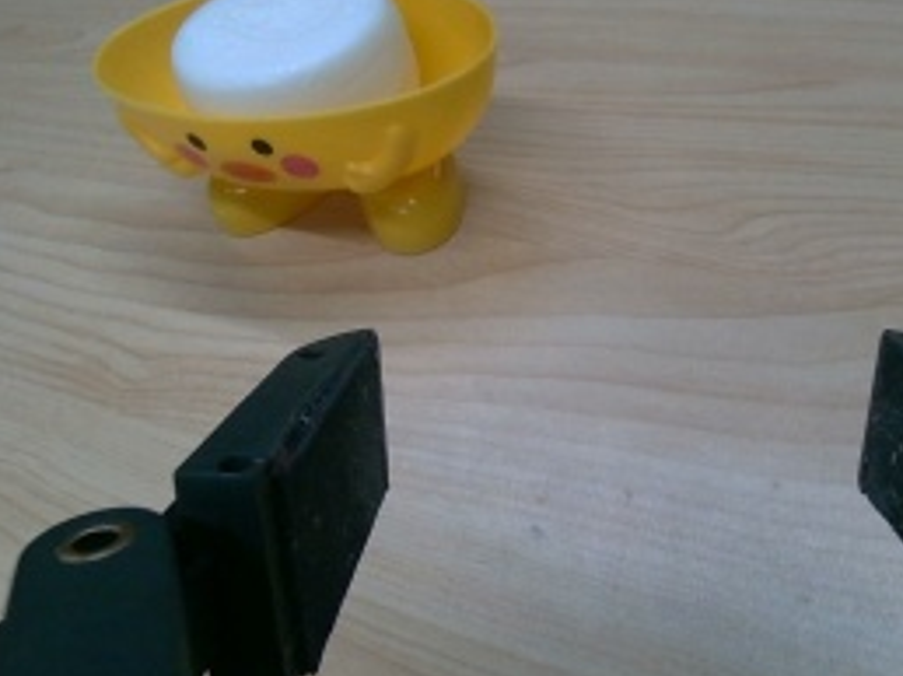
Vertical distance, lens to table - 16.0 cm
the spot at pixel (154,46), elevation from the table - 5.0 cm
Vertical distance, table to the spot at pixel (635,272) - 0.0 cm
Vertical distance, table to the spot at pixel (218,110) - 5.6 cm
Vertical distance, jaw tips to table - 6.7 cm
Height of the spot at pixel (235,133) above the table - 5.3 cm
